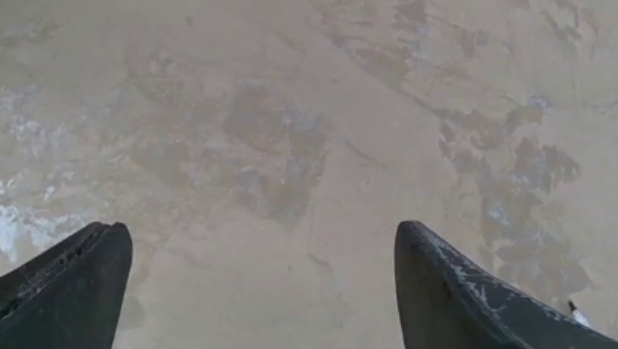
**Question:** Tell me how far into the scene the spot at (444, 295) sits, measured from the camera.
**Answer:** 10.8 cm

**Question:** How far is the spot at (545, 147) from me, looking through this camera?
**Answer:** 50.7 cm

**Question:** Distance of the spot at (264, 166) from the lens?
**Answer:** 41.9 cm

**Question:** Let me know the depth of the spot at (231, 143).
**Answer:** 41.3 cm

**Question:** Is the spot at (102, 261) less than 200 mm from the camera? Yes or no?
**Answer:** Yes

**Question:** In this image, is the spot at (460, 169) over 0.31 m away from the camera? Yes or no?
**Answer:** Yes

